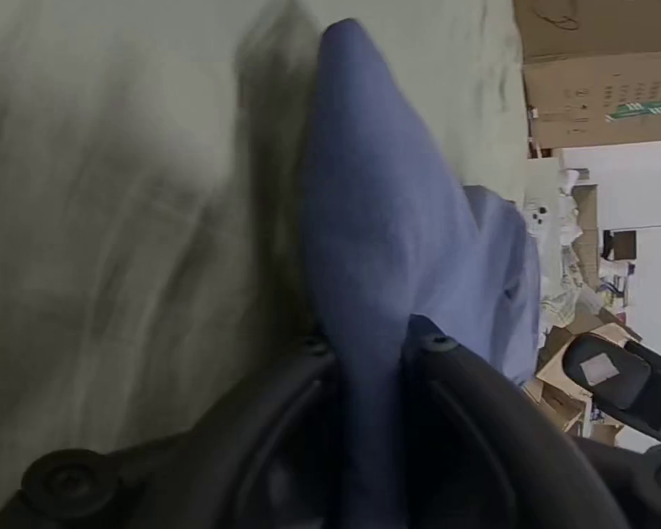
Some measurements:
Not the pixel distance, the real one: how far is the surface at (x=338, y=396) from the surface at (x=635, y=228)?
a) 3192.8 centimeters
b) 319.3 centimeters
c) 687.9 centimeters
d) 1482.0 centimeters
-> b
Where along the depth axis is the surface at (x=506, y=403), counting from the camera?
a) 15.1 centimeters
b) 6.9 centimeters
-> b
distance from camera to the surface at (x=635, y=228)?
a) 351.4 centimeters
b) 240.6 centimeters
-> b
